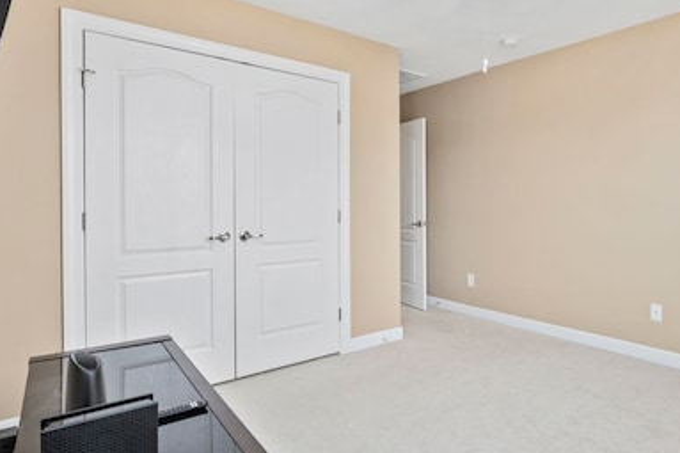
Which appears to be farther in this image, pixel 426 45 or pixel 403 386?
pixel 426 45

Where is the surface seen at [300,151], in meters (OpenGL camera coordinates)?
(-0.24, 0.51, -3.37)

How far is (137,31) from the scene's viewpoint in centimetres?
281

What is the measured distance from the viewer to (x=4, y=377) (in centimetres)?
261

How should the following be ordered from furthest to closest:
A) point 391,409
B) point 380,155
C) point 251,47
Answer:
1. point 380,155
2. point 251,47
3. point 391,409

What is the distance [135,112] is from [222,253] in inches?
36.4

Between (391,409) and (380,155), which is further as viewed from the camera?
(380,155)

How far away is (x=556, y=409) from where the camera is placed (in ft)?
8.09

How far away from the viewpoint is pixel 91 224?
277cm

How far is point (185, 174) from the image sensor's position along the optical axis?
2990mm

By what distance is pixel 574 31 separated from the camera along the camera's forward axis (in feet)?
10.5

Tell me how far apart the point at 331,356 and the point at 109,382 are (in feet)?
6.91

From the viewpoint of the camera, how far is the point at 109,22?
274cm

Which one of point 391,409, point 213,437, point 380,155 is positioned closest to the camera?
point 213,437

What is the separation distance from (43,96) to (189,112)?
666mm

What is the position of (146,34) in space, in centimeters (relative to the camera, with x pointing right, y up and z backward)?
(-103, 106, -284)

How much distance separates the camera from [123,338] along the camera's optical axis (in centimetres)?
286

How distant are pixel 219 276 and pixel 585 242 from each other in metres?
2.63

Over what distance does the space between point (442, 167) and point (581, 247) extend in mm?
1738

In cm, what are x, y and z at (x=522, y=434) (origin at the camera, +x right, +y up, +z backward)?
(88, -99, -224)

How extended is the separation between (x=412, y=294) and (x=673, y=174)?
2728 millimetres

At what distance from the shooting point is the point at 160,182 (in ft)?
9.61

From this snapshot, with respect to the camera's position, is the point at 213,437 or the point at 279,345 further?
the point at 279,345
